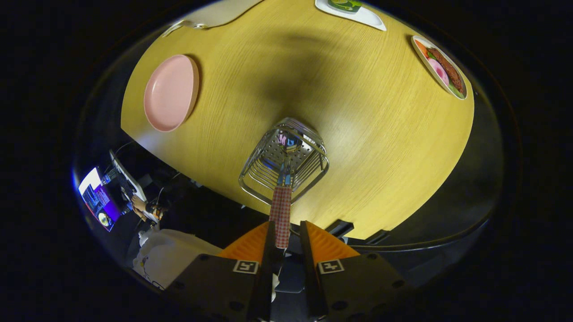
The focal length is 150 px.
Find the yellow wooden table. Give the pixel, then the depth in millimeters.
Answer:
[367, 133], 205 millimeters

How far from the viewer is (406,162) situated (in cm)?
21.5

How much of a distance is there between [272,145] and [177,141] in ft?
0.786

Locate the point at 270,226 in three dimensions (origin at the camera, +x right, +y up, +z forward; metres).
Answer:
(-0.017, -0.060, 0.119)

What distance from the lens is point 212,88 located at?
198 mm

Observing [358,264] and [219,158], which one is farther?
[219,158]

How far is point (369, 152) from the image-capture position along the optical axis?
0.721ft

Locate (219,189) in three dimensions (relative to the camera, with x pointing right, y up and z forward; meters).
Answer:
(-0.173, -0.064, 0.326)

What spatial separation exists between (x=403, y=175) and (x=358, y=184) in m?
0.103

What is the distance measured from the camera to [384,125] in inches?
7.57

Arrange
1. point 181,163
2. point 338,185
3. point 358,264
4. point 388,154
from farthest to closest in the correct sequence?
point 181,163, point 338,185, point 388,154, point 358,264

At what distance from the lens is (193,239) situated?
0.807 ft

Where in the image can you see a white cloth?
(165,255)

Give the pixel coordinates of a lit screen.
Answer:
[96,197]

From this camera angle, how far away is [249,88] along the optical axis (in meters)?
0.195

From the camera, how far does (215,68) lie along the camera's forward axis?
0.176 metres

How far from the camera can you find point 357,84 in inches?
6.65

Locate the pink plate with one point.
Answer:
(170, 91)

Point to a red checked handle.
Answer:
(281, 214)

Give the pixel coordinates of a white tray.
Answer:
(358,13)

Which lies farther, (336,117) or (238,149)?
(238,149)

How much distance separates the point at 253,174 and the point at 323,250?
219mm

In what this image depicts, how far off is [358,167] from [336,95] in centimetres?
14.2
